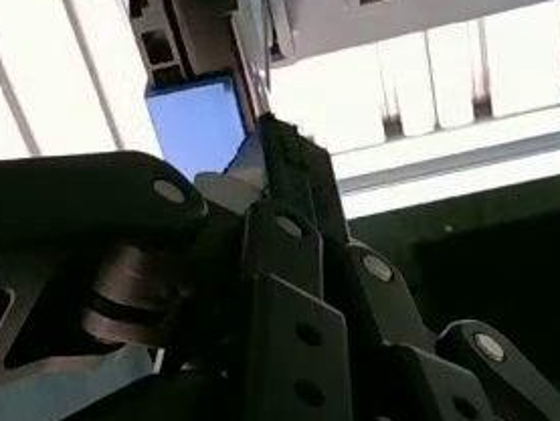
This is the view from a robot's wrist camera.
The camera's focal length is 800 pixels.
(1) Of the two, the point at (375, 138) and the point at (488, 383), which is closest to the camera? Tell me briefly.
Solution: the point at (488, 383)
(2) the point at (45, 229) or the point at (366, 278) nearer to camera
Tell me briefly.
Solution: the point at (45, 229)
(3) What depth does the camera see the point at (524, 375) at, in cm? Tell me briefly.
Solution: 11.5 cm from the camera.
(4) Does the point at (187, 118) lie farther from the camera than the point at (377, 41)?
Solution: no
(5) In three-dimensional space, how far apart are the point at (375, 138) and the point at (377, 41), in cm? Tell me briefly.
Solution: Roughly 4.9 cm in a straight line.
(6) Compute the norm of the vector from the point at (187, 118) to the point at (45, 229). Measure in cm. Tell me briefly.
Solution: Roughly 9.5 cm.
